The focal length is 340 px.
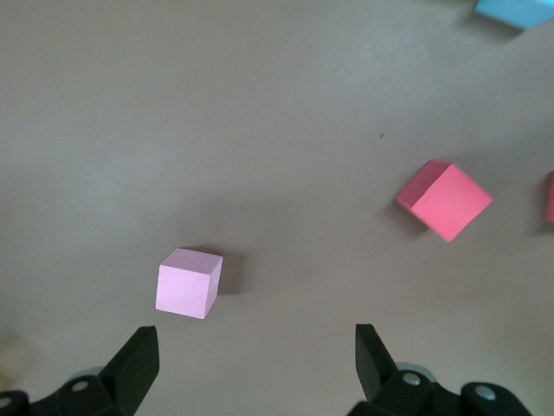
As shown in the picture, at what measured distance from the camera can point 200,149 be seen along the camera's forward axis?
16.39 inches

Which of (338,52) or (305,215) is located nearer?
(338,52)

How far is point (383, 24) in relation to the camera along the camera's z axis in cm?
36.9

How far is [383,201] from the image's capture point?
0.414m

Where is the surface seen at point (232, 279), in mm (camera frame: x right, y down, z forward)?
(-63, 94, 451)

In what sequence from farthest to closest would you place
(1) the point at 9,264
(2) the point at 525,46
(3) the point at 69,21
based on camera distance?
(1) the point at 9,264 → (3) the point at 69,21 → (2) the point at 525,46

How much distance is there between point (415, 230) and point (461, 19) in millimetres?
241

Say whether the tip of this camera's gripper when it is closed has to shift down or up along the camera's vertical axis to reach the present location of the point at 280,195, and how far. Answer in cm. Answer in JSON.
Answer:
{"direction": "up", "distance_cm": 7.7}

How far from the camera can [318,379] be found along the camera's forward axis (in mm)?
476

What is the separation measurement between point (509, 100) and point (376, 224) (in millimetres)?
204

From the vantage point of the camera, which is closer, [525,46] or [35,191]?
[525,46]

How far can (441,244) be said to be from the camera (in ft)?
1.380

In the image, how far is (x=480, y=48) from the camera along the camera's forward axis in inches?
14.42

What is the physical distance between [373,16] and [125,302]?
48.6 centimetres

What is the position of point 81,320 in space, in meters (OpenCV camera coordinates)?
(-0.290, 0.163, 0.489)

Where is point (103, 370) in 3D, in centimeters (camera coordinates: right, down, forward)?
(-6.1, 5.6, 11.5)

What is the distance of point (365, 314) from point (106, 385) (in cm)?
38.9

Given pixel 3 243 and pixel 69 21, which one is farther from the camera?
pixel 3 243

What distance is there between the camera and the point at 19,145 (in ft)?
1.427

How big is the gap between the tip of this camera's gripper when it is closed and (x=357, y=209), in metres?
0.283

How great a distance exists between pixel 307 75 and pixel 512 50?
8.83 inches

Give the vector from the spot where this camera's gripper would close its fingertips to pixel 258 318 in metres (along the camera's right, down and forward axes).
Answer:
(-0.018, 0.090, 0.297)

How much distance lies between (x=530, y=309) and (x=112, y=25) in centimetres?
62.8

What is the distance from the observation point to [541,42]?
1.181ft

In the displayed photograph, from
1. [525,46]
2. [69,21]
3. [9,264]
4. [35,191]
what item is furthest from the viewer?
[9,264]

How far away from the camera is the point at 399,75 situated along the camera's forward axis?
38.0 centimetres

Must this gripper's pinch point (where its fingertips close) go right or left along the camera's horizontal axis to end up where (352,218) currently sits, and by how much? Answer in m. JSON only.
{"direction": "right", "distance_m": 0.103}
